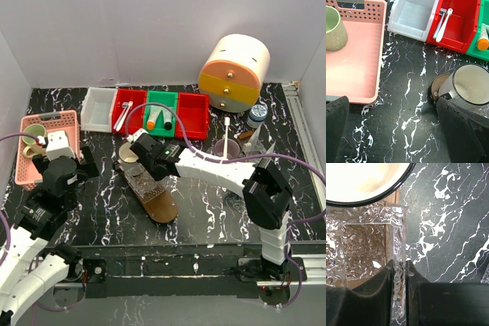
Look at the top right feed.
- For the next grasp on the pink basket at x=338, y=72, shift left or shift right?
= left
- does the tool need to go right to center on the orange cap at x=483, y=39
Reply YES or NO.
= YES.
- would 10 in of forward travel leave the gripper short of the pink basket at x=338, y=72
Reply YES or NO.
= NO.
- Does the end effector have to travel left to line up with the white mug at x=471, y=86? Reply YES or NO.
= NO.
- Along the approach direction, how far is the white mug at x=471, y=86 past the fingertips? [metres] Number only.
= 0.119
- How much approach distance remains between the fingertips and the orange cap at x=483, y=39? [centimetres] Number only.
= 25.7
